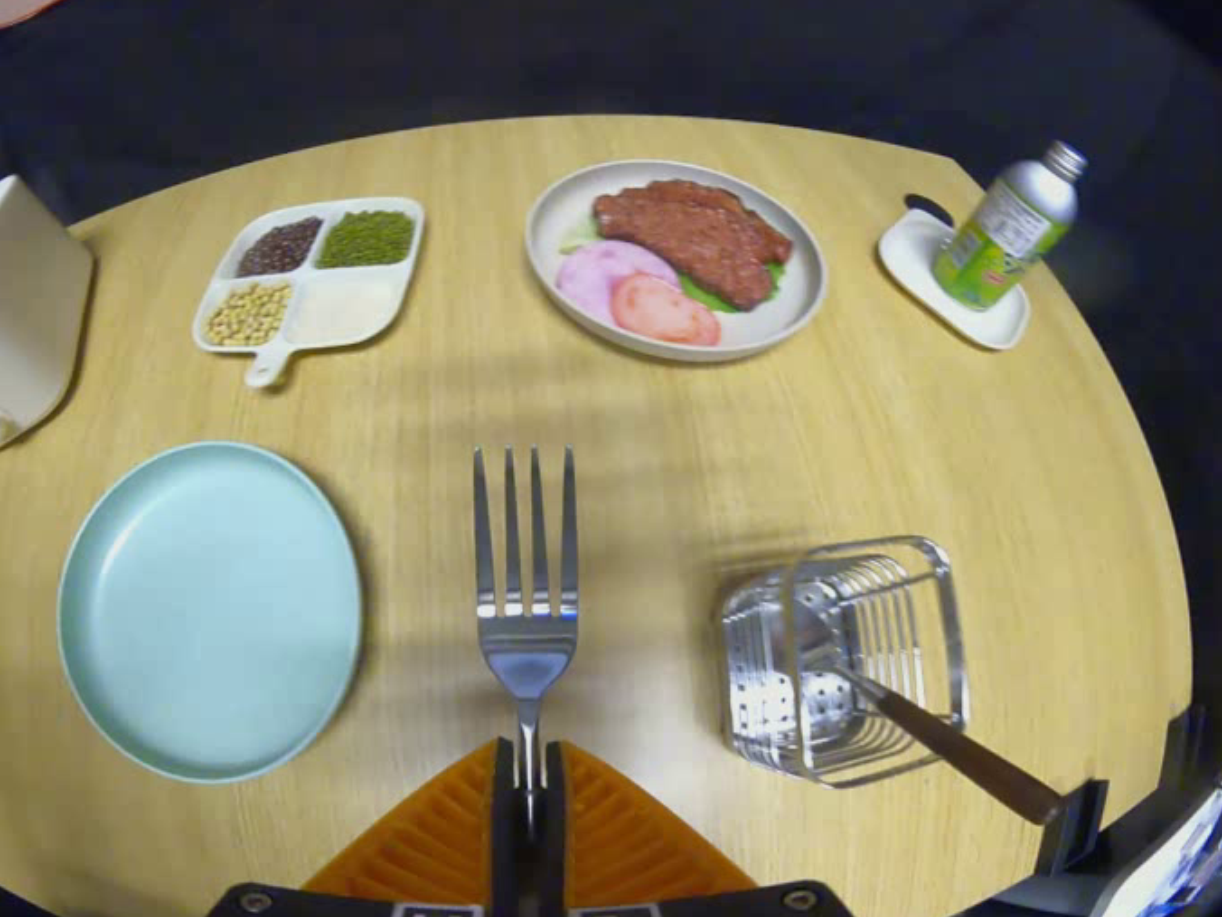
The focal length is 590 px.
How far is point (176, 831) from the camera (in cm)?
25.4
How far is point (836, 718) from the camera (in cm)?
25.5
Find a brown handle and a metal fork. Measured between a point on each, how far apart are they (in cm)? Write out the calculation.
Brown handle: at (924, 718), depth ≈ 16.6 cm
Metal fork: at (523, 628), depth ≈ 14.6 cm
Offset across the image ≈ 15.1 cm
Depth offset = 16.6 − 14.6 = 2.0 cm
Straight-line distance = √(offset across the image² + depth offset²) = √(15.1² + 2.0²) = 15.2 cm
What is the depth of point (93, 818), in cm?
25.0
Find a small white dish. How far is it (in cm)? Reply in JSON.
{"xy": [917, 236], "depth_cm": 38.3}
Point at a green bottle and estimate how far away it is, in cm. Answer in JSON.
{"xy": [989, 248], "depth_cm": 29.4}
